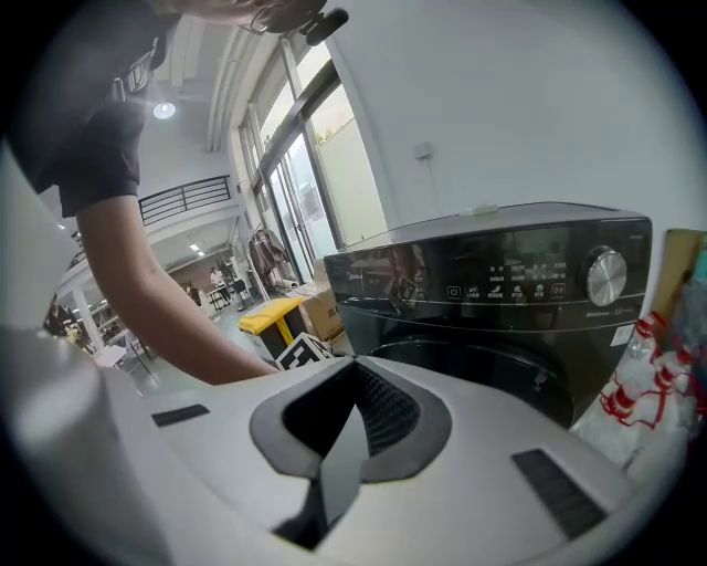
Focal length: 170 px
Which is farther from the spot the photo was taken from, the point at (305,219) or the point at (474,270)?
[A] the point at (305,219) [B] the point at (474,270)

[A] the point at (305,219)

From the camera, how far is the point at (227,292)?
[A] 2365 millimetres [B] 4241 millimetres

[B] 4241 millimetres

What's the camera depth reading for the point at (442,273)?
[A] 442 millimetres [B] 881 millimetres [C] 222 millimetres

[C] 222 millimetres

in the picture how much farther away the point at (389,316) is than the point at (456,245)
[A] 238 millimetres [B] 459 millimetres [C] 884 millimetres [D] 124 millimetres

[D] 124 millimetres

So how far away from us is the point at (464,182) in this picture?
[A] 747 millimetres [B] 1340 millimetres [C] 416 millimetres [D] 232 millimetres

[A] 747 millimetres

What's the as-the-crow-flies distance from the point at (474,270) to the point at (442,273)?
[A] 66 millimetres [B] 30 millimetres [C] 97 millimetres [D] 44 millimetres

[D] 44 millimetres

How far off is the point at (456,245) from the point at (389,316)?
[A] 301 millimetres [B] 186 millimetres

[B] 186 millimetres

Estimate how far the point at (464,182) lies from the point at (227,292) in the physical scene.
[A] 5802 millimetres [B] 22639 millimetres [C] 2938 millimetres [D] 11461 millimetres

[A] 5802 millimetres

